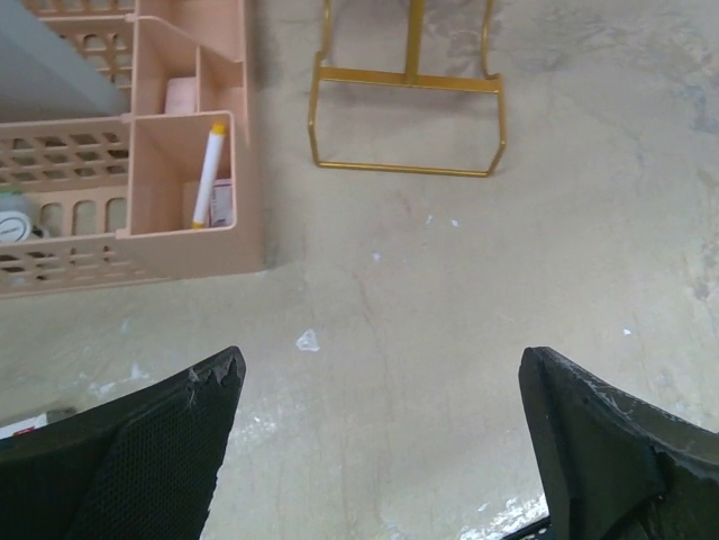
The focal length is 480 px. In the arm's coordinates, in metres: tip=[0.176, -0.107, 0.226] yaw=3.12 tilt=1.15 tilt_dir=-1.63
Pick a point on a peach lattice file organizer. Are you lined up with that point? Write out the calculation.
Peach lattice file organizer: pixel (107, 171)
Where the gripper would land if it went straight down: (380, 403)
Error right in the image ≈ -0.210 m
Error up in the image ≈ 0.164 m
Image right, in the arm's axes = (cos(yaw), sin(yaw)) = (cos(3.12), sin(3.12)) = (-1.000, 0.022)
Image up, in the arm's axes = (-sin(yaw), cos(yaw)) = (-0.022, -1.000)
Move = error right × image right + error up × image up = -0.210 × (-1.000, 0.022) + 0.164 × (-0.022, -1.000) = (0.206, -0.169) m
Target = tip + move = (0.176, -0.107) + (0.206, -0.169) = (0.382, -0.276) m
Length of the move = √(0.206² + (-0.169)²) = 0.266 m
Lined up (within 0.02 m)? 0.266 ≥ 0.02, so no
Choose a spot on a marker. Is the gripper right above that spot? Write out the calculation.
Marker: pixel (216, 135)
Where the gripper would land if it went straight down: (380, 403)
Error right in the image ≈ -0.114 m
Error up in the image ≈ 0.165 m
Image right, in the arm's axes = (cos(yaw), sin(yaw)) = (cos(3.12), sin(3.12)) = (-1.000, 0.022)
Image up, in the arm's axes = (-sin(yaw), cos(yaw)) = (-0.022, -1.000)
Move = error right × image right + error up × image up = -0.114 × (-1.000, 0.022) + 0.165 × (-0.022, -1.000) = (0.110, -0.168) m
Target = tip + move = (0.176, -0.107) + (0.110, -0.168) = (0.286, -0.275) m
Length of the move = √(0.110² + (-0.168)²) = 0.201 m
Lined up (within 0.02 m)? 0.201 ≥ 0.02, so no
